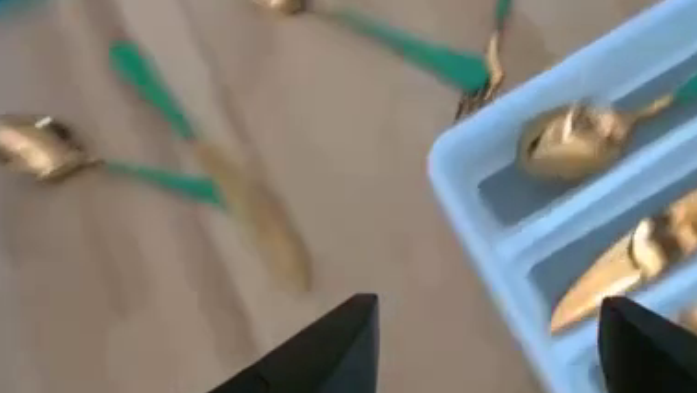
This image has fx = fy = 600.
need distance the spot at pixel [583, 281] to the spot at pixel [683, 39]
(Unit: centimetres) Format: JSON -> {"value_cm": 14.4}
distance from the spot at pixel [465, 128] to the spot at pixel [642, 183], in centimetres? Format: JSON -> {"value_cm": 9.8}
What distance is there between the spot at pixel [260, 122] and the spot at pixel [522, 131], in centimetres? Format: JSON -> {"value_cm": 17.3}
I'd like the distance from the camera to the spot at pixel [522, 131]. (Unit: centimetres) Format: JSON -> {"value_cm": 30.5}
